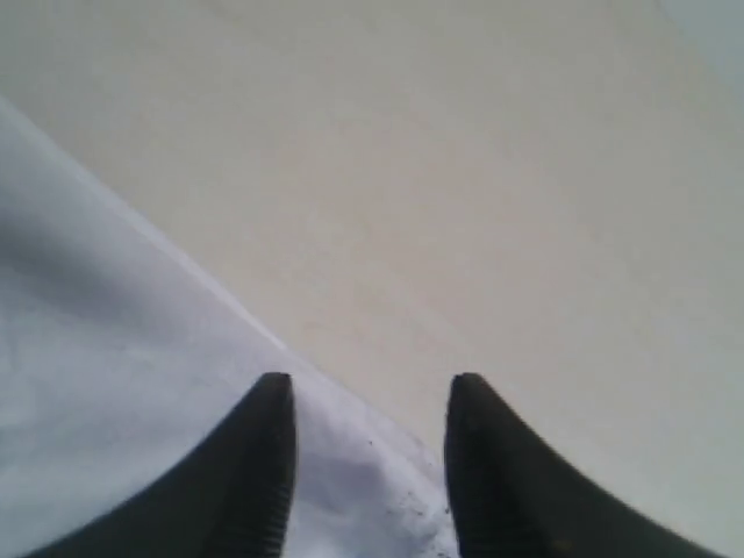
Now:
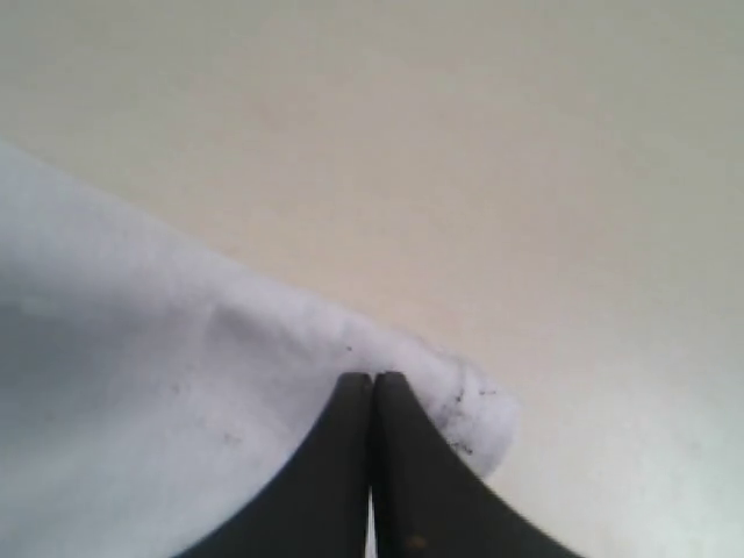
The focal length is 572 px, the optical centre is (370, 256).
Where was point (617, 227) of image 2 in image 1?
[604, 394]
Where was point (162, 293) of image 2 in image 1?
[246, 354]
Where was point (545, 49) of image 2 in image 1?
[577, 236]
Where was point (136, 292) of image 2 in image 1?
[229, 348]
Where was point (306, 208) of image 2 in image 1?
[365, 315]
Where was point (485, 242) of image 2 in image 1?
[494, 378]
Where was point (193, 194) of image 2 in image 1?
[288, 284]
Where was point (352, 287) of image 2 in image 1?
[383, 387]
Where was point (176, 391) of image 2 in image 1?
hidden
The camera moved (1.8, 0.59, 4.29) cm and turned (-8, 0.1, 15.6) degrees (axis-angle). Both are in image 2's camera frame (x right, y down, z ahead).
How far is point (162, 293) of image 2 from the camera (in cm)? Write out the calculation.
In image 1: (246, 354)
Lens distortion: small
Corrected for the turn = (246, 354) rotated by (8, -0.1, -15.6) degrees = (267, 303)
Shift in x = 267 − 162 = 105 px
Pixels from centre = 267 − 370 = -103 px
Depth = (focal length × move right − pixels from centre × move ahead) ÷ shift = (572 × 1.8 − (-103) × 4.29) ÷ 105 = (1029.6 − (-441.87)) ÷ 105 = 1471.47 ÷ 105 = 14.0 cm
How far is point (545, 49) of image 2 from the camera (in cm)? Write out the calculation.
In image 1: (577, 236)
Lens distortion: small
Corrected for the turn = (577, 236) rotated by (8, -0.1, -15.6) degrees = (556, 100)
Shift in y = 100 − 49 = 51 px
Pixels from centre = 100 − 256 = -156 px
Depth = (focal length × move down − pixels from centre × move ahead) ÷ shift = (572 × 0.59 − (-156) × 4.29) ÷ 51 = (337.48 − (-669.24)) ÷ 51 = 1006.72 ÷ 51 = 19.7 cm
